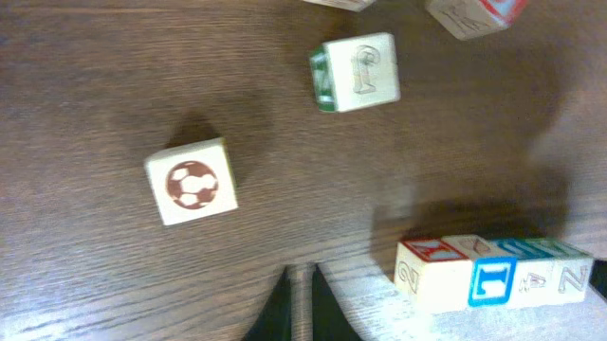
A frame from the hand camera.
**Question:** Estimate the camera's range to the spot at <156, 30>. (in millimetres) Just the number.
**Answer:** 143

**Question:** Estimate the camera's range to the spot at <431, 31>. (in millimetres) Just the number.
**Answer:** 172

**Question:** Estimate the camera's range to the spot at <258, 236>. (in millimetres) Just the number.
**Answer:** 172

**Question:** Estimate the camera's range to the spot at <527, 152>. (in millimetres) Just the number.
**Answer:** 201

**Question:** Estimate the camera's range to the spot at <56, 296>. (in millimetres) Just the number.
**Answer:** 155

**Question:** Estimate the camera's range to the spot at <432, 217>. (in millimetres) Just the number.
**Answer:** 194

